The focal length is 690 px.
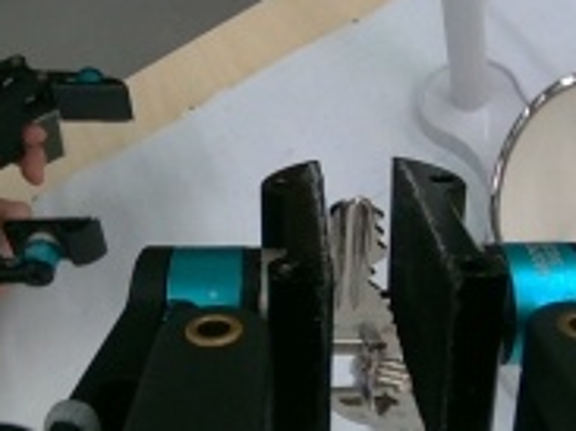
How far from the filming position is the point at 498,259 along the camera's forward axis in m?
0.08

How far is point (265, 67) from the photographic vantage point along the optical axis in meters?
0.49

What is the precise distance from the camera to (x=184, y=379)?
0.202 feet

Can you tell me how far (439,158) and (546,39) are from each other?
0.347 ft

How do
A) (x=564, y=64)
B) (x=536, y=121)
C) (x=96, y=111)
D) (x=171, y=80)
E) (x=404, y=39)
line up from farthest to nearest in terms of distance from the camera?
(x=171, y=80), (x=404, y=39), (x=564, y=64), (x=96, y=111), (x=536, y=121)

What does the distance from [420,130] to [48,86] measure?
212 millimetres

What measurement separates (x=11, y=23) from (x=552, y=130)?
5.245ft

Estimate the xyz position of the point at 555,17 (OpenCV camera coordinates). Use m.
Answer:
(0.167, -0.124, 0.423)

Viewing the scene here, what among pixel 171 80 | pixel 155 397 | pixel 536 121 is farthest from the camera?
pixel 171 80

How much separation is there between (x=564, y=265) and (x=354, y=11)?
451 millimetres

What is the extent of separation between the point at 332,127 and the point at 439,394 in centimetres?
34.9

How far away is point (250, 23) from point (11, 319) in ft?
0.90

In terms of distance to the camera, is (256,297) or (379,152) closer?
(256,297)

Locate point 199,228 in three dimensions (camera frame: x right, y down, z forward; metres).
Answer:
(-0.053, 0.007, 0.414)

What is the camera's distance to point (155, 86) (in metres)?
0.51

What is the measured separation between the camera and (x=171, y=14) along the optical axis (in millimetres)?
1490

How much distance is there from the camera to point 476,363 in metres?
0.08

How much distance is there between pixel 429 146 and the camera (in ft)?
1.32

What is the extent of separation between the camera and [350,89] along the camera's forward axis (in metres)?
0.44

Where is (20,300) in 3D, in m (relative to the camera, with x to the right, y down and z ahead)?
(-0.165, 0.052, 0.423)

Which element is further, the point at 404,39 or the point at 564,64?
the point at 404,39

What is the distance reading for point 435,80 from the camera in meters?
0.41

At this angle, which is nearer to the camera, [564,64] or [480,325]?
[480,325]
